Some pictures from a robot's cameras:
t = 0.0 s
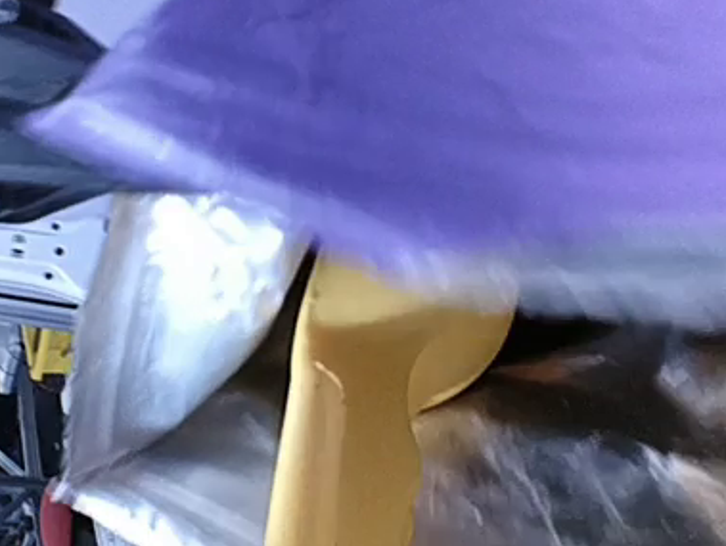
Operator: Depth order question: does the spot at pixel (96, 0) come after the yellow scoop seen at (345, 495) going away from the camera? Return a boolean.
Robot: true
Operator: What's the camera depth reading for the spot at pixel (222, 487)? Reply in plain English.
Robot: 13.1 centimetres or so.
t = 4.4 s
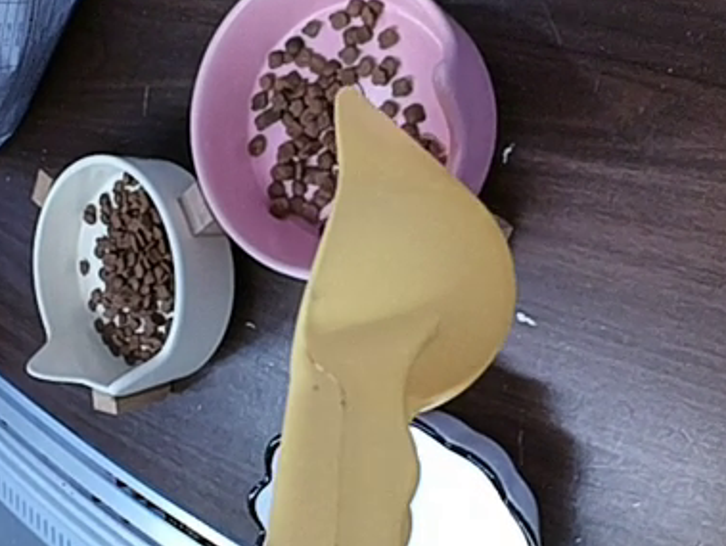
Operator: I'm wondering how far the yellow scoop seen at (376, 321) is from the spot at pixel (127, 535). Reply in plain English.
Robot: Just about 38.3 centimetres.
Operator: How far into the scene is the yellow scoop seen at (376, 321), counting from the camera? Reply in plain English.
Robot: I'd estimate 12.1 centimetres.
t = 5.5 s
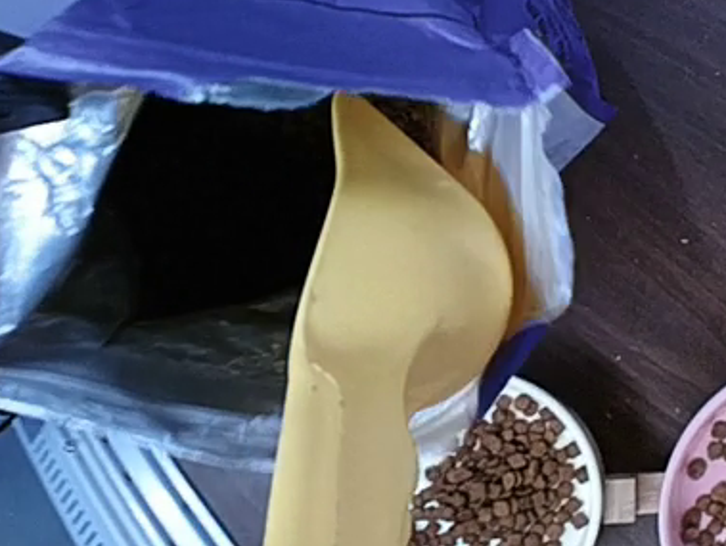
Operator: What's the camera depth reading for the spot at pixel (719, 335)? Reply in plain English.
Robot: It's roughly 29.9 centimetres from the lens.
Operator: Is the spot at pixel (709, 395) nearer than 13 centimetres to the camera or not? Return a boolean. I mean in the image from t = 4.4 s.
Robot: false
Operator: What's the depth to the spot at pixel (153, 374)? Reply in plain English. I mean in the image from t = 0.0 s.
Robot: 12.4 centimetres from the camera.
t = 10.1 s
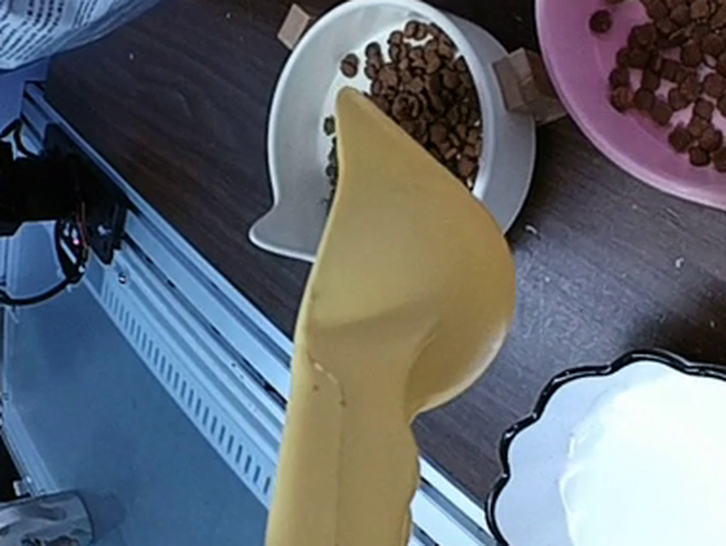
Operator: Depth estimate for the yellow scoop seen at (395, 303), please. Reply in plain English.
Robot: Close to 12.4 centimetres.
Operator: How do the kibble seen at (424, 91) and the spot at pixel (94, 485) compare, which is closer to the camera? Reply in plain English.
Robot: That would be the kibble seen at (424, 91).
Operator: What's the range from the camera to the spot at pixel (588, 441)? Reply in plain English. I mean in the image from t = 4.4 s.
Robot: 25.6 centimetres, roughly.
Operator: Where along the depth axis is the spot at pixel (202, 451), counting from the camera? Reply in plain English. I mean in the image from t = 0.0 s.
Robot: Its depth is about 13.8 centimetres.
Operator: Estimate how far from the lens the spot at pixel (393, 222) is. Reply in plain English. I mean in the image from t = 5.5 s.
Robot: Somewhere near 13.0 centimetres.
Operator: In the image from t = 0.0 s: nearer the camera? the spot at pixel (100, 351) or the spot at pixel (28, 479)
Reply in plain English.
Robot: That would be the spot at pixel (100, 351).
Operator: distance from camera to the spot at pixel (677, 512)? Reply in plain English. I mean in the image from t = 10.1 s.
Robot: Depth: 23.6 centimetres.
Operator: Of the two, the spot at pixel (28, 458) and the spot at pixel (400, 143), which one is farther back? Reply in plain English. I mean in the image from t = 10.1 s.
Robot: The spot at pixel (28, 458) is further away.
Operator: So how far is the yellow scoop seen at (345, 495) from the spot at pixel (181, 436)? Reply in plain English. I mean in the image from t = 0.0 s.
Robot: It comes to 6.2 centimetres.
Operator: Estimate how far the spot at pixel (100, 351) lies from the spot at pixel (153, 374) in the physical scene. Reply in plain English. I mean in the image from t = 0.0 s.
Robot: Looks like 1.2 centimetres.
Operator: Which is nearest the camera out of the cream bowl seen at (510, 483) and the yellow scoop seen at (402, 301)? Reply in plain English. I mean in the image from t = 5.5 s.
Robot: The yellow scoop is the nearer one.
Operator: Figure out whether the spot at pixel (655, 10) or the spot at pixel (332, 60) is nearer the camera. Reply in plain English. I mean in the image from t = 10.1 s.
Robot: The spot at pixel (655, 10) is in front.
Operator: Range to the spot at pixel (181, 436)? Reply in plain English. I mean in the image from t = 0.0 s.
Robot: 14.0 centimetres, roughly.
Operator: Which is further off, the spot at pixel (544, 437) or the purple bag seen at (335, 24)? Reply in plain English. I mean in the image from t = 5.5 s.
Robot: I'd go with the spot at pixel (544, 437).
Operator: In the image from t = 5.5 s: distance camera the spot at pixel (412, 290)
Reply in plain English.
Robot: It's about 12.6 centimetres away.
